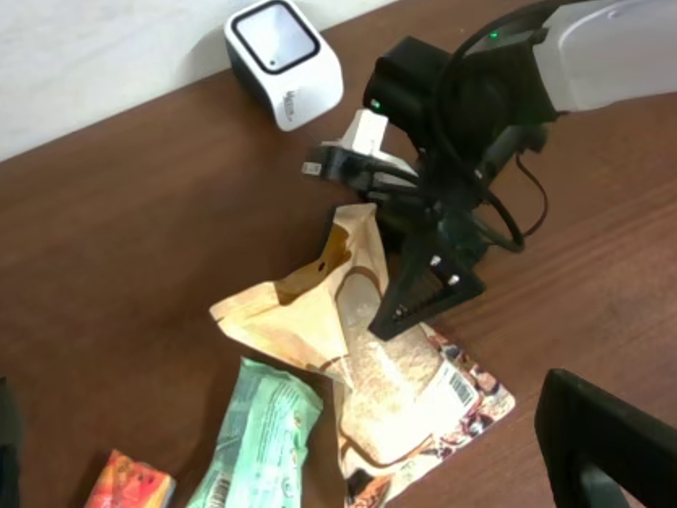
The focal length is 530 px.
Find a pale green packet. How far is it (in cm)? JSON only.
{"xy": [252, 481], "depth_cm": 34.8}
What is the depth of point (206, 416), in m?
0.413
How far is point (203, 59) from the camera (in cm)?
63.8
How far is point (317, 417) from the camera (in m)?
0.402
